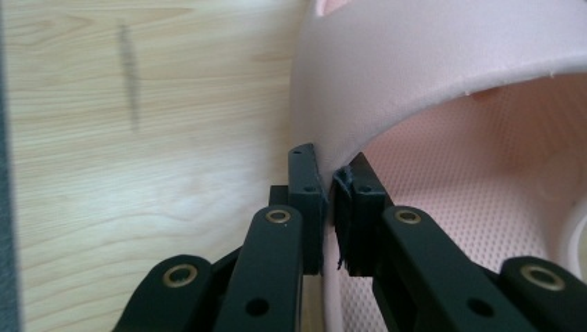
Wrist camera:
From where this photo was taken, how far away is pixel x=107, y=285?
Close to 16.4 cm.
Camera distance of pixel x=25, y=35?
20.4 cm.
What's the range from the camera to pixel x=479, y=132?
Somewhere near 19.0 cm.
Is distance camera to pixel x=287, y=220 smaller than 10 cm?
Yep
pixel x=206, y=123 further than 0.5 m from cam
Nope
